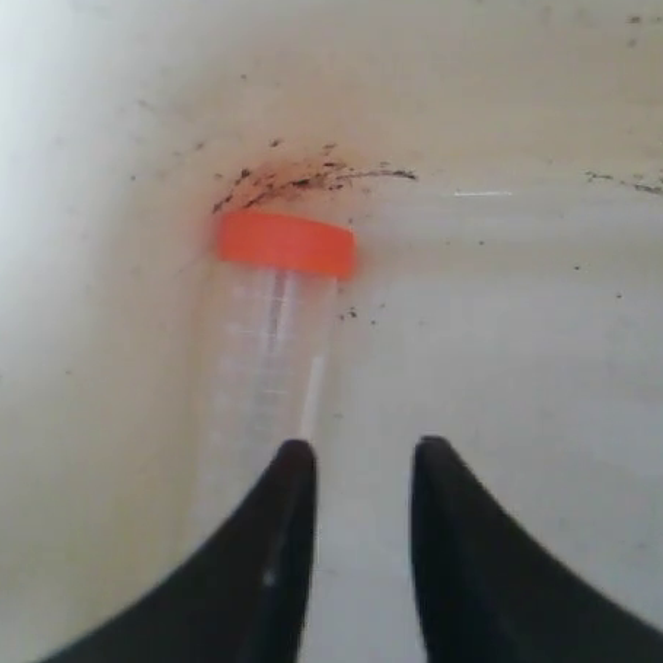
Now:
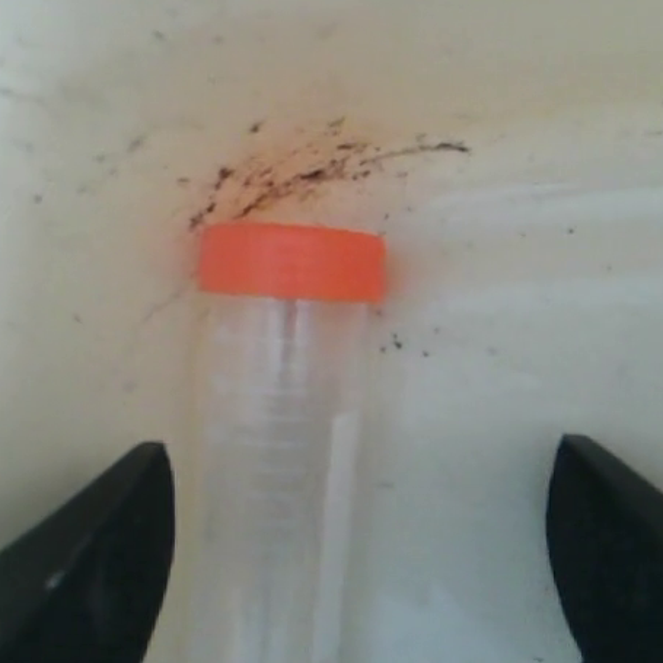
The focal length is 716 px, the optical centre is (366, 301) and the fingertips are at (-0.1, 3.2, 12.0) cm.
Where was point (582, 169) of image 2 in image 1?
[491, 201]
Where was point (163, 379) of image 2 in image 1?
[183, 322]
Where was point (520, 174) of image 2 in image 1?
[450, 198]
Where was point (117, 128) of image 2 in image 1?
[192, 133]
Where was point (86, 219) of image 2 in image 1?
[156, 196]
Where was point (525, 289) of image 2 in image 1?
[445, 280]
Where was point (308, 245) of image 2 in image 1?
[301, 233]
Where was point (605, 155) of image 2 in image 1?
[508, 192]
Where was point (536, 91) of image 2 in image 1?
[463, 146]
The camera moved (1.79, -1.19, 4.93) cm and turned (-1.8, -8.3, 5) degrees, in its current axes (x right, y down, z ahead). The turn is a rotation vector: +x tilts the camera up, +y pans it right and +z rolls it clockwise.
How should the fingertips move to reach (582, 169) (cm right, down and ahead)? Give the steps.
In image 1: (491, 201)
Lens distortion: small
Without the rotation = (491, 201) rotated by (1.8, 8.3, -5) degrees = (592, 158)
Parallax in y = 158 - 169 = -11 px
Pixels from centre = 158 - 301 = -143 px
Depth = (focal length * move down - pixels from centre * move ahead) / parallax = (716 * (-1.19) - (-143) * 4.93) / (-11) = (-852.04 - (-704.99)) / (-11) = -147.05 / (-11) = 13.4 cm
Right of the camera = (x - centre x) * depth / focal length = (582 - 366) * 13.4 / 716 = 4.0 cm
Down from the camera = (y - centre y) * depth / focal length = (169 - 301) * 13.4 / 716 = -2.5 cm
Offset = (right, down, depth) - fingertips = (4.0, -2.5, 13.4) - (-0.1, 3.2, 12.0) = (4.1, -5.7, 1.4) cm
Would closing now pinch that exact spot? no
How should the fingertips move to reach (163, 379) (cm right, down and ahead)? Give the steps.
In image 1: (183, 322)
Lens distortion: small
Without the rotation = (183, 322) rotated by (1.8, 8.3, -5) degrees = (292, 310)
Parallax in x = 292 - 163 = 129 px
Pixels from centre = 292 - 366 = -74 px
Depth = (focal length * move right - pixels from centre * move ahead) / parallax = (716 * 1.79 - (-74) * 4.93) / 129 = (1281.64 - (-364.82)) / 129 = 1646.46 / 129 = 12.8 cm
Right of the camera = (x - centre x) * depth / focal length = (163 - 366) * 12.8 / 716 = -3.6 cm
Down from the camera = (y - centre y) * depth / focal length = (379 - 301) * 12.8 / 716 = 1.4 cm
Offset = (right, down, depth) - fingertips = (-3.6, 1.4, 12.8) - (-0.1, 3.2, 12.0) = (-3.5, -1.8, 0.8) cm
Would closing now pinch that exact spot? maybe
